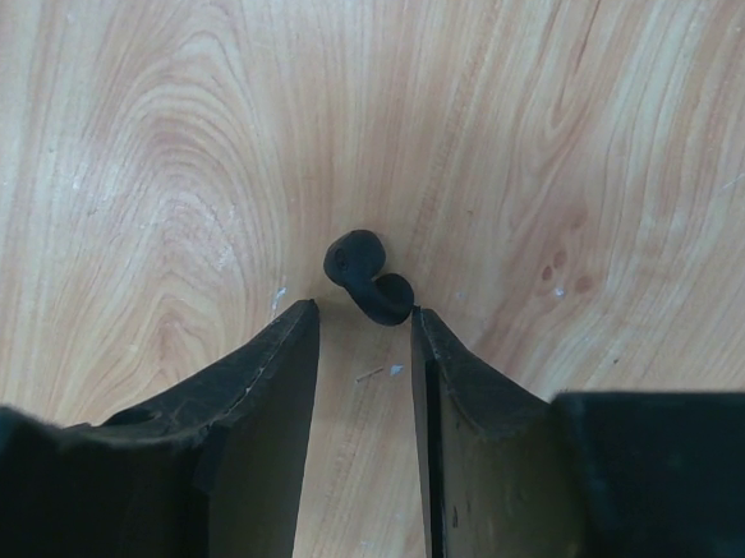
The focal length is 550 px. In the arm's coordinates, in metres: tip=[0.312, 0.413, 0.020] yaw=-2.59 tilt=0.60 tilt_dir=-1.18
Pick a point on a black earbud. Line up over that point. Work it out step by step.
Black earbud: pixel (384, 298)
Spot straight below the gripper: (362, 317)
Offset right in the picture ≈ 0.006 m
Offset up in the picture ≈ 0.006 m
Picture right, in the arm's axes = (cos(yaw), sin(yaw)) = (cos(-2.59), sin(-2.59)) = (-0.852, -0.524)
Picture up, in the arm's axes = (-sin(yaw), cos(yaw)) = (0.524, -0.852)
Move = offset right × picture right + offset up × picture up = 0.006 × (-0.852, -0.524) + 0.006 × (0.524, -0.852) = (-0.002, -0.008) m
Target = tip + move = (0.312, 0.413) + (-0.002, -0.008) = (0.310, 0.405) m
Distance to move = √((-0.002)² + (-0.008)²) = 0.008 m
Lined up before moving (within 0.02 m)? 0.008 < 0.02, so yes
